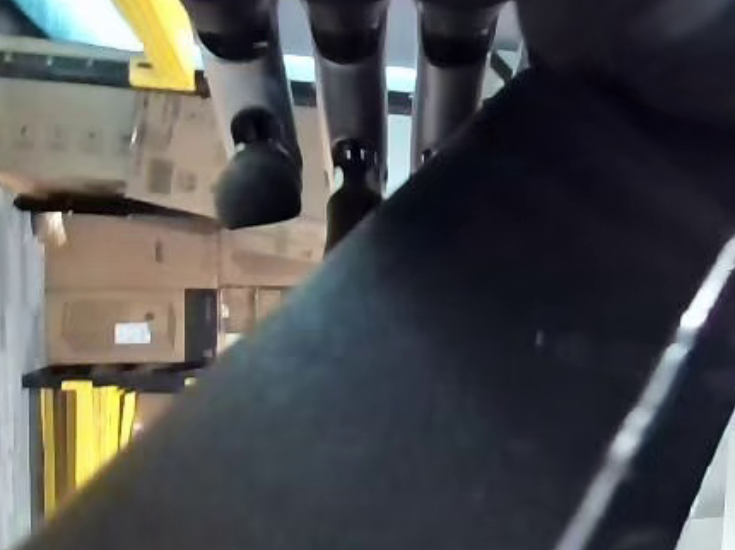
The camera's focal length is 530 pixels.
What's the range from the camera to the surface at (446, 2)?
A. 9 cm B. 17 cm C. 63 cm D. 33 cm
A
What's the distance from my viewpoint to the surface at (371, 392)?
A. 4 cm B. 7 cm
B
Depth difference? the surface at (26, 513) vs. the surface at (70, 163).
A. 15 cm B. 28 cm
B
